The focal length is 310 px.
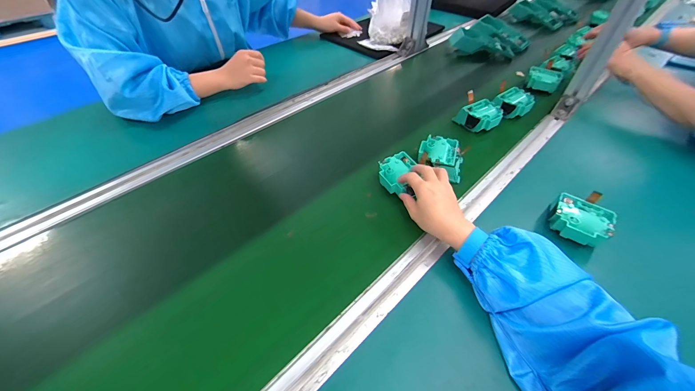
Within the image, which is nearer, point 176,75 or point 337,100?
point 176,75

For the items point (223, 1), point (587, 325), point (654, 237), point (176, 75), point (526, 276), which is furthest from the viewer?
point (654, 237)

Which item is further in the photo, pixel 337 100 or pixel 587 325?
pixel 337 100

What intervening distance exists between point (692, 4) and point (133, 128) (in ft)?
7.030

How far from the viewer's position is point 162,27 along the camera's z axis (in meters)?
0.673

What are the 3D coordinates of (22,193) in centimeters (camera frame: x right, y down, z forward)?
(-79.7, -0.5, 76.2)

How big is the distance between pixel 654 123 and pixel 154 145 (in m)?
1.107

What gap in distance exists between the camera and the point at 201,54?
771 mm

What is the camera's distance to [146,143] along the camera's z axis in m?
0.697

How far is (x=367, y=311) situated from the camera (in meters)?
0.388

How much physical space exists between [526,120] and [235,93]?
0.671m

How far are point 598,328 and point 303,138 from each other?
2.410 feet

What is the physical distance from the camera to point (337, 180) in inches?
36.68

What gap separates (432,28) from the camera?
1.052 m

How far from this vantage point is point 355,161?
0.928 meters

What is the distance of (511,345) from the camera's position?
1.162 feet

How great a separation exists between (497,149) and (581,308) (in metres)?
0.439

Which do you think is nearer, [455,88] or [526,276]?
[526,276]

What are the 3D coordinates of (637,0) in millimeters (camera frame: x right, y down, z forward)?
(536, -361, 574)

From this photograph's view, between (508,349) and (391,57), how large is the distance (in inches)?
32.27

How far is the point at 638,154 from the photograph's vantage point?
2.307ft

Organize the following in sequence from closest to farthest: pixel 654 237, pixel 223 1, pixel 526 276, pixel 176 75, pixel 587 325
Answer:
pixel 587 325 < pixel 526 276 < pixel 176 75 < pixel 223 1 < pixel 654 237

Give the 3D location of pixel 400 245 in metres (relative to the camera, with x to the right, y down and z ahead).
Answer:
(0.083, 0.079, 0.487)
